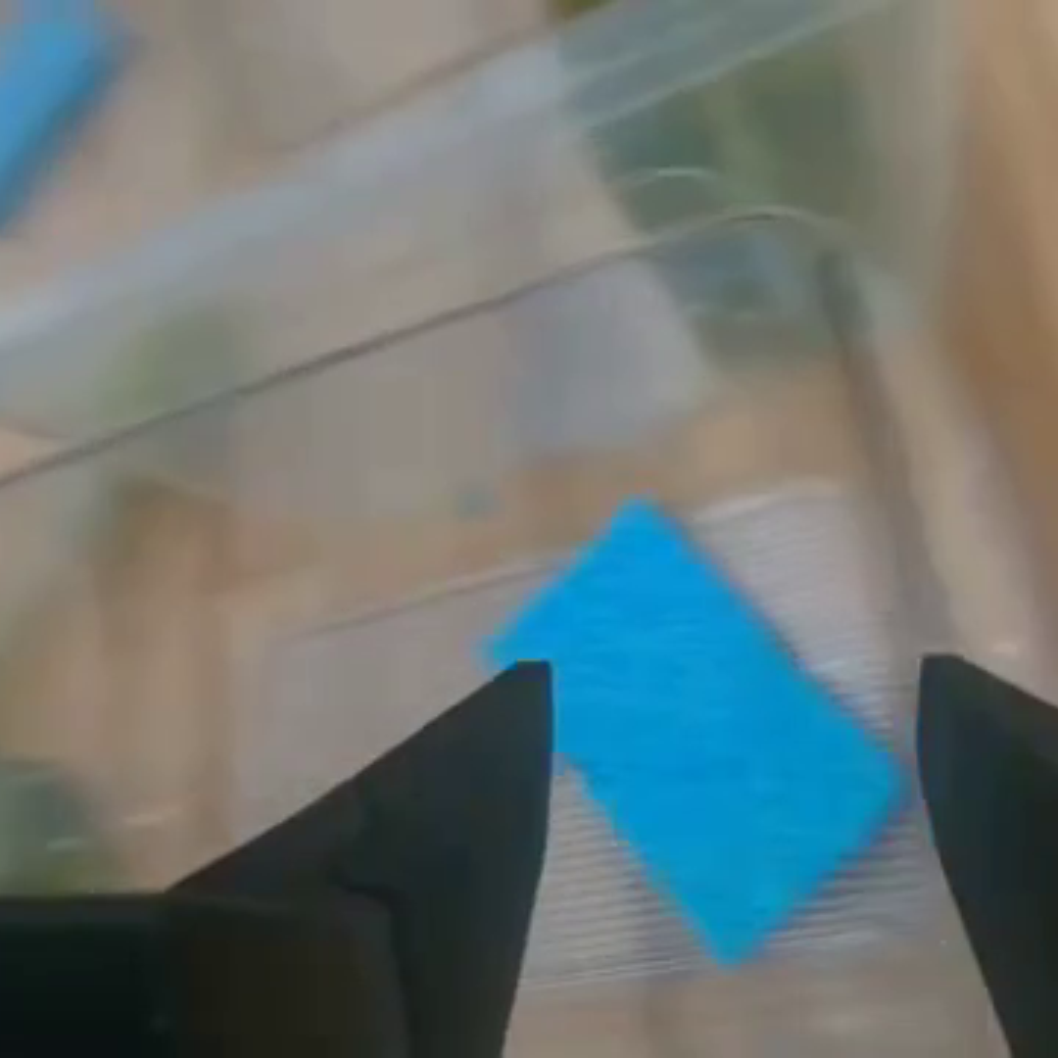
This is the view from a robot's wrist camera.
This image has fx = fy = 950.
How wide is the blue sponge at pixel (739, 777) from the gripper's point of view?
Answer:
It measures about 58 mm.
